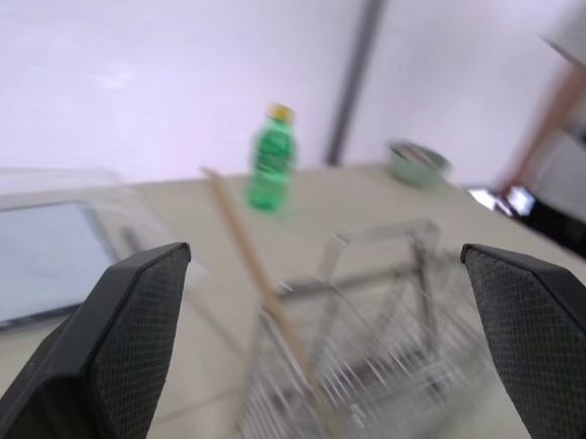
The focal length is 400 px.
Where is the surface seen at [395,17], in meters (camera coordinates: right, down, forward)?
(0.220, -0.434, 0.863)

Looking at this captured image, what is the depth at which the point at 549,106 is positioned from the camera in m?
0.868

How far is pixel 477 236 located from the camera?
0.726 metres

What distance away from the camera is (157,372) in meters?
0.079

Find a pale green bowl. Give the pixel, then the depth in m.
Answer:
[419,162], 0.835 m

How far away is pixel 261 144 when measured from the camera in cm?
57.2

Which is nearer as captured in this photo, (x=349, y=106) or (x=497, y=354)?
(x=497, y=354)

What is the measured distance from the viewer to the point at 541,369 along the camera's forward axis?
0.072m

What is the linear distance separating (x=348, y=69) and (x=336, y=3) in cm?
13.3

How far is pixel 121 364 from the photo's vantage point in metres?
0.064

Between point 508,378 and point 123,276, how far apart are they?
8.0 cm

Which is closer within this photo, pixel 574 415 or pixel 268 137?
pixel 574 415

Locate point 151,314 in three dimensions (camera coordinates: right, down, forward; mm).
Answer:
(-27, 18, 76)

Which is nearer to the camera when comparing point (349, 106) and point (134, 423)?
point (134, 423)

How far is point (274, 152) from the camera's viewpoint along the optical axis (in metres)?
0.572

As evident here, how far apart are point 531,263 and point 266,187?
20.82 inches

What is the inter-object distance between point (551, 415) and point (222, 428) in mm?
296

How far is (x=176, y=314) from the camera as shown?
3.69 inches
